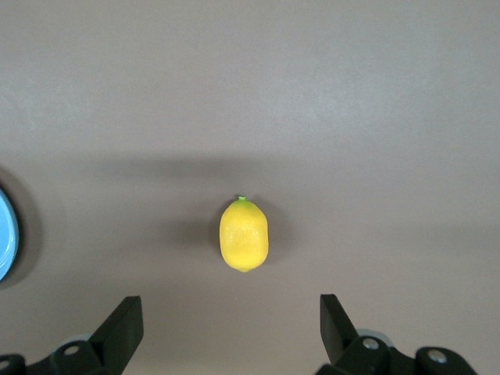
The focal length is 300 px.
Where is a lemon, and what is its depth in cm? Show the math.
Location: (244, 223)
Edge pixels: (244, 197), (244, 272)
Apparent span = 272 − 197 = 75 px
Real span ≈ 9.1 cm
Distance = focal length × real span ÷ apparent span = 300 × 9.1 ÷ 75 = 36.4 cm
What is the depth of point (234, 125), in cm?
37.9
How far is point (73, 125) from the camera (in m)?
0.390
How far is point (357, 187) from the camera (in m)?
0.385
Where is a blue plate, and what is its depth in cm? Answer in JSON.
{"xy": [9, 230], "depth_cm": 39.9}
